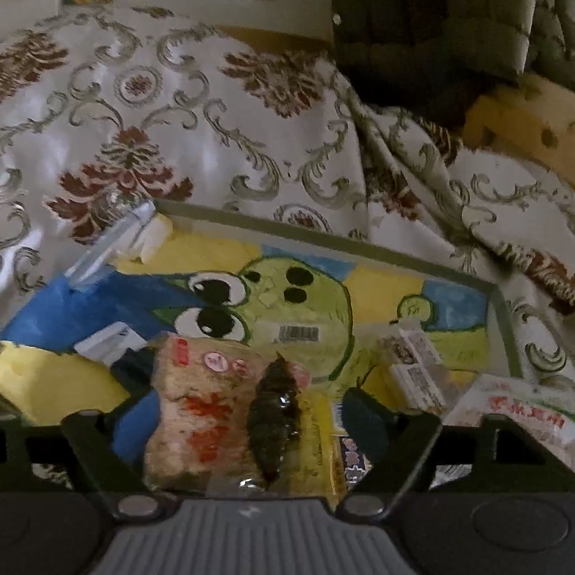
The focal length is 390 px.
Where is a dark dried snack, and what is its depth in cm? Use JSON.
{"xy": [272, 416], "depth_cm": 18.8}
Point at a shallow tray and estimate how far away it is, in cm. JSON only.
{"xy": [502, 304], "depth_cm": 29.1}
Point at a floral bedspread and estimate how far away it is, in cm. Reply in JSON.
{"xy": [38, 112], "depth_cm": 38.2}
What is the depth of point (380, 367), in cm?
25.4
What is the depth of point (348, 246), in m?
0.34
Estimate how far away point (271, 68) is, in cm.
51.3
